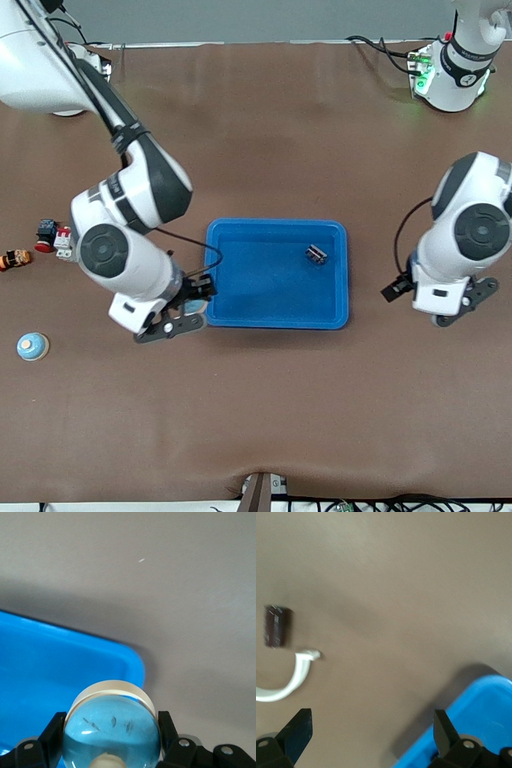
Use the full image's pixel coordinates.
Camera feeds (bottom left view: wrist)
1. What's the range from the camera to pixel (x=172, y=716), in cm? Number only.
30
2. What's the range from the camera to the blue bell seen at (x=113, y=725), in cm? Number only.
11
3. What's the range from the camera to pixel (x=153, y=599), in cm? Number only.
28
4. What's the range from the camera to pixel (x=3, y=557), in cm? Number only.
30
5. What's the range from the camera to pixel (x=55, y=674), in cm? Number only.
32
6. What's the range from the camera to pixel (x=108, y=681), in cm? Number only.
14
